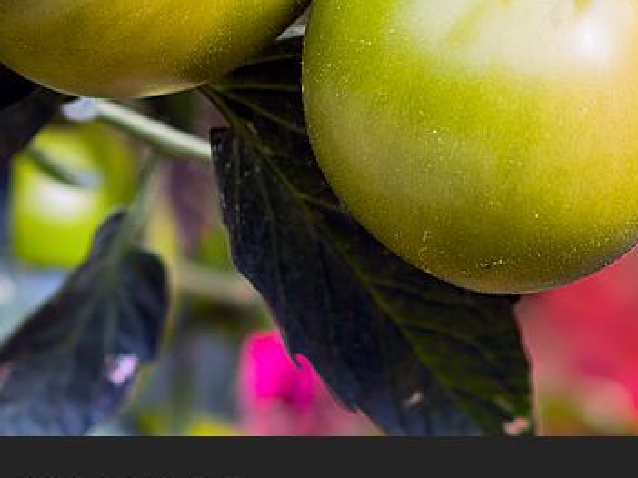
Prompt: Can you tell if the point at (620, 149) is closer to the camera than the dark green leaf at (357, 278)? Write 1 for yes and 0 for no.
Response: 1

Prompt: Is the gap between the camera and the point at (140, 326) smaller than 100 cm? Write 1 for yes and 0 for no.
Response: 1

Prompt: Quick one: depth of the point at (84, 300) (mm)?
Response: 524 mm

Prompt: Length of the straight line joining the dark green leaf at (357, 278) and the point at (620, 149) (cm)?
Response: 9.5 cm

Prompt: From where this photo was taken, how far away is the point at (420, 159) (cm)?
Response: 35.5 cm

